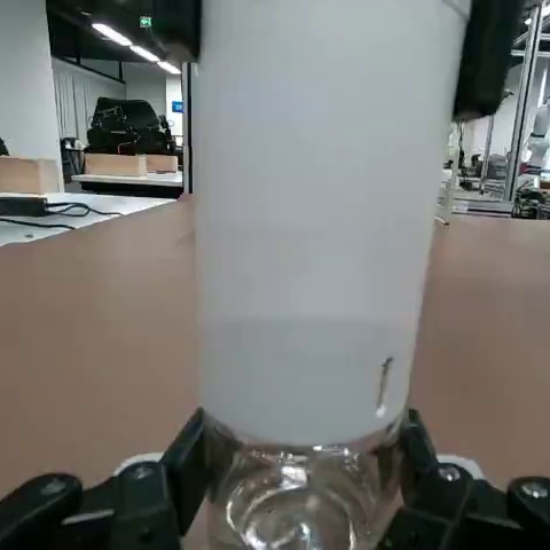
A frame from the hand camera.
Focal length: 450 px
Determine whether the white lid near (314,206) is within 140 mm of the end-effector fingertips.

yes

